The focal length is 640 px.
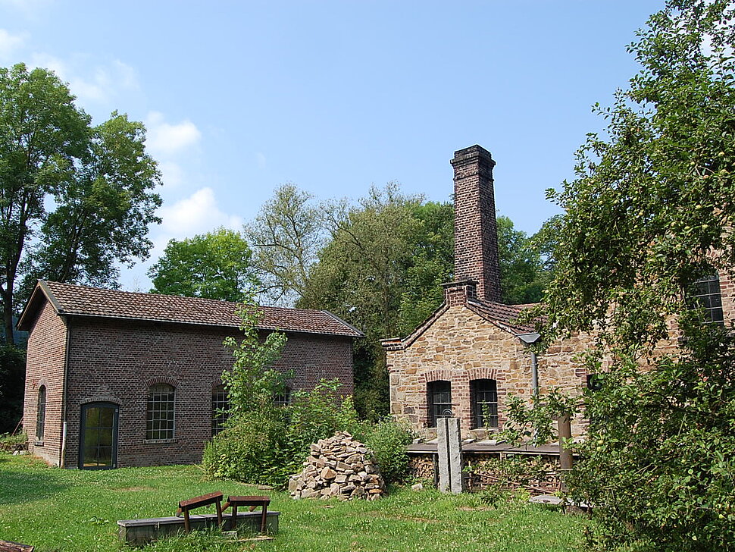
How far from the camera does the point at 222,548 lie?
8320 mm

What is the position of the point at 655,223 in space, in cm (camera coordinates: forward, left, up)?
(526, -235, 43)

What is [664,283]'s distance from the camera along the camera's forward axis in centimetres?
521

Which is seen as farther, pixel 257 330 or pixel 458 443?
pixel 257 330

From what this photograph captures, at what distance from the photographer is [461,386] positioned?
53.8 ft

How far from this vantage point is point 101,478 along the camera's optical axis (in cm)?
1631

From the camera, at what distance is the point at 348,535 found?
950 centimetres

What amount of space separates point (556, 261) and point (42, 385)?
65.7 ft

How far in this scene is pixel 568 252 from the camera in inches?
236

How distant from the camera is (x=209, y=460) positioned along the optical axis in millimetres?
17141

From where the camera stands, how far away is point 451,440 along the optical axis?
13.4 meters

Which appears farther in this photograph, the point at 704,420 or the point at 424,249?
the point at 424,249

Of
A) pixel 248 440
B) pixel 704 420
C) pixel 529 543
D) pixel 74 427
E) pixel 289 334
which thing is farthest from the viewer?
pixel 289 334

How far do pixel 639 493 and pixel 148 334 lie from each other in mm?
18165

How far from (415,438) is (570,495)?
33.9 ft

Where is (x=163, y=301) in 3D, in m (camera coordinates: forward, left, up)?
(22.45, 7.14, -0.89)

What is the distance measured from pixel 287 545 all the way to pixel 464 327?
886 centimetres

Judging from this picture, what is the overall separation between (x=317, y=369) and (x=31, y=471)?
10162 millimetres

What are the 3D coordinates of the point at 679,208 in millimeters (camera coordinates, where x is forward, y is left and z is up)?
(5035, -2443, 525)

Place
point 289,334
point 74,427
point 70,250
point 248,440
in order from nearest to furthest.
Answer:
point 248,440
point 74,427
point 289,334
point 70,250

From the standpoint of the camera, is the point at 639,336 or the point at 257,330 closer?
the point at 639,336

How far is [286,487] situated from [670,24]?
1225 cm

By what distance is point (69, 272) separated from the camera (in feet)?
108
